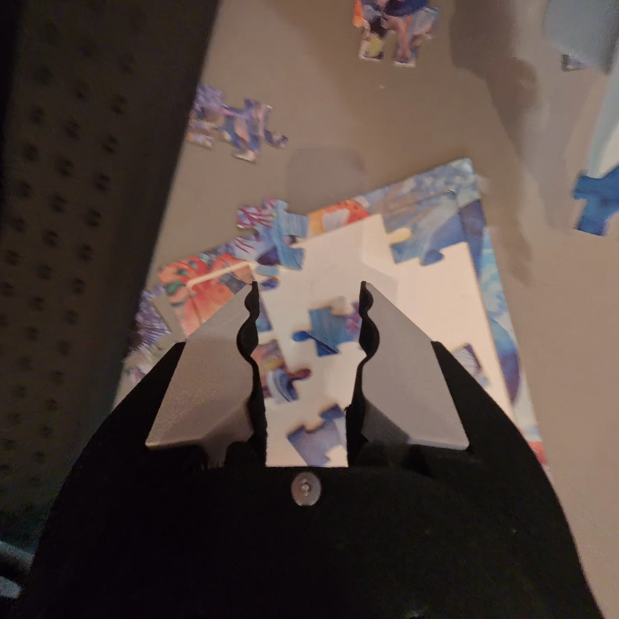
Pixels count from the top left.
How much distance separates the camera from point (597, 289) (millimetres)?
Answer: 169 mm.
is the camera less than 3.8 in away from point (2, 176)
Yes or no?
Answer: No.
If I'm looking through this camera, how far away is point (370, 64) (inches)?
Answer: 6.2 in.
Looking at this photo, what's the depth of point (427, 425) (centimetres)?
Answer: 6.5 cm.
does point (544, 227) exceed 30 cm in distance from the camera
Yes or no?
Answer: No.
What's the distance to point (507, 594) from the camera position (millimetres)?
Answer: 38 mm.
